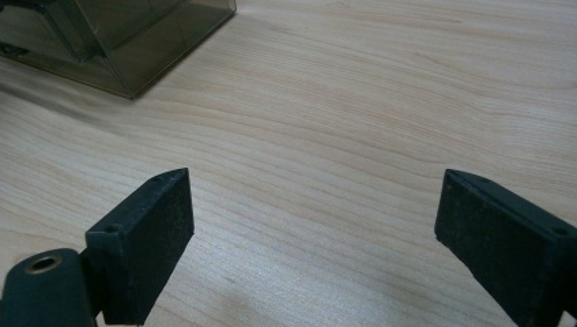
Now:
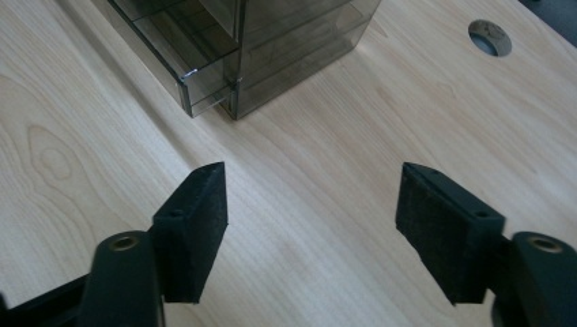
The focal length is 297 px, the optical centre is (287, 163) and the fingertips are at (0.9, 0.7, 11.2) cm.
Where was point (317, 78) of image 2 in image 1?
[209, 43]
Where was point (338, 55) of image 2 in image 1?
[221, 21]
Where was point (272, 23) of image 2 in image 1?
out of view
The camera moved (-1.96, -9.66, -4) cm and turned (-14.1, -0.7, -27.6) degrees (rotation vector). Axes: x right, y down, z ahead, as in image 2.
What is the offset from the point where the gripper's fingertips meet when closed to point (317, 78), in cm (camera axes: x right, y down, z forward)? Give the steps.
Match in image 1: (209, 43)
Lens distortion: small
With the camera's turn undone = (209, 43) rotated by (14.1, 0.7, 27.6) degrees = (294, -78)
Disparity in y = -78 − 78 = -156 px
Pixels from centre = -78 − 163 = -241 px
Depth = (focal length × move down − pixels from centre × move ahead) ÷ disparity = (297 × (-9.66) − (-241) × (-4)) ÷ (-156) = (-2869.02 − 964) ÷ (-156) = -3833.02 ÷ (-156) = 24.6 cm
Right of the camera = (x − centre x) × depth ÷ focal length = (317 − 287) × 24.6 ÷ 297 = 2.5 cm
Down from the camera = (y − centre y) × depth ÷ focal length = (78 − 163) × 24.6 ÷ 297 = -7.0 cm
Offset = (right, down, depth) − fingertips = (2.5, -7.0, 24.6) − (0.9, 0.7, 11.2) = (1.6, -7.7, 13.4) cm
Would closing now pinch that exact spot? no
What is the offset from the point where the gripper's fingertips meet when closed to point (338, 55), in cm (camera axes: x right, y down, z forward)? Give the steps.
Match in image 1: (221, 21)
Lens distortion: small
With the camera's turn undone = (221, 21) rotated by (14.1, 0.7, 27.6) degrees = (319, -98)
Disparity in y = -98 − 55 = -153 px
Pixels from centre = -98 − 163 = -261 px
Depth = (focal length × move down − pixels from centre × move ahead) ÷ disparity = (297 × (-9.66) − (-261) × (-4)) ÷ (-153) = (-2869.02 − 1044) ÷ (-153) = -3913.02 ÷ (-153) = 25.6 cm
Right of the camera = (x − centre x) × depth ÷ focal length = (338 − 287) × 25.6 ÷ 297 = 4.4 cm
Down from the camera = (y − centre y) × depth ÷ focal length = (55 − 163) × 25.6 ÷ 297 = -9.3 cm
Offset = (right, down, depth) − fingertips = (4.4, -9.3, 25.6) − (0.9, 0.7, 11.2) = (3.5, -10.0, 14.4) cm
Would closing now pinch that exact spot? no
